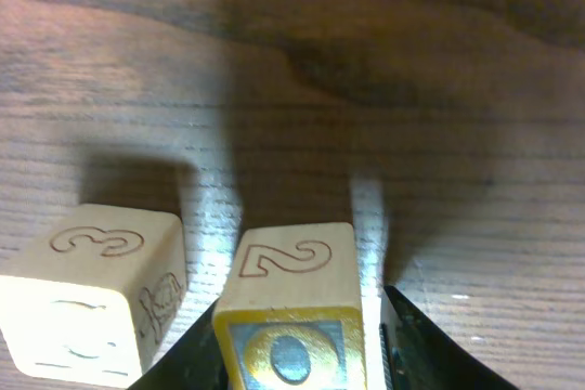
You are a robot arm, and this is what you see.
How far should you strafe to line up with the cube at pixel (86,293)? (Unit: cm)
4.1 left
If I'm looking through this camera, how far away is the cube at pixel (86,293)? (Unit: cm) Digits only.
6.9
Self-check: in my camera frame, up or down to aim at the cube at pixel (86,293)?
up
